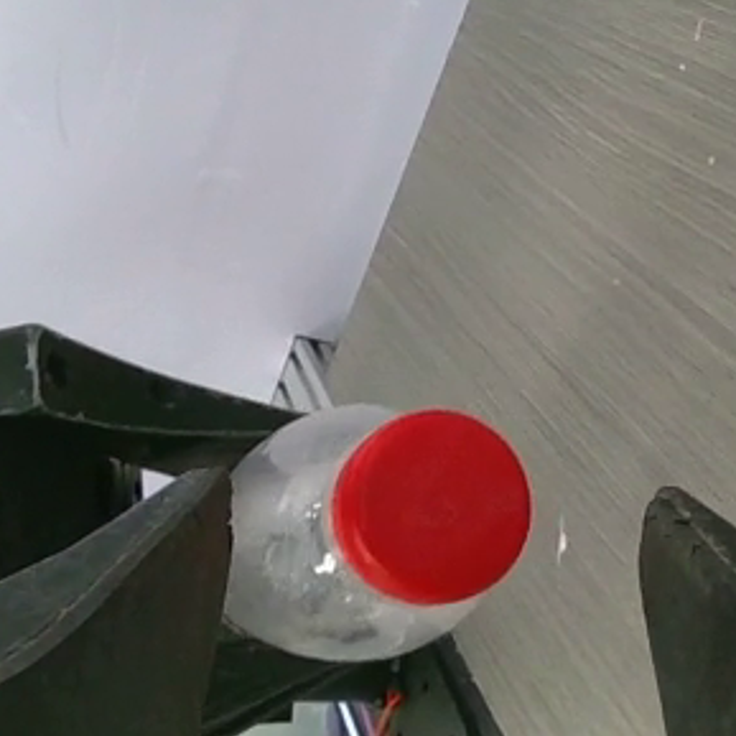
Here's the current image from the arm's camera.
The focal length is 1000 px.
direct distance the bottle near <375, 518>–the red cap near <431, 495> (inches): 0.4
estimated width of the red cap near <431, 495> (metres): 0.031
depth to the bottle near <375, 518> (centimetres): 15.6
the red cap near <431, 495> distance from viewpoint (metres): 0.158
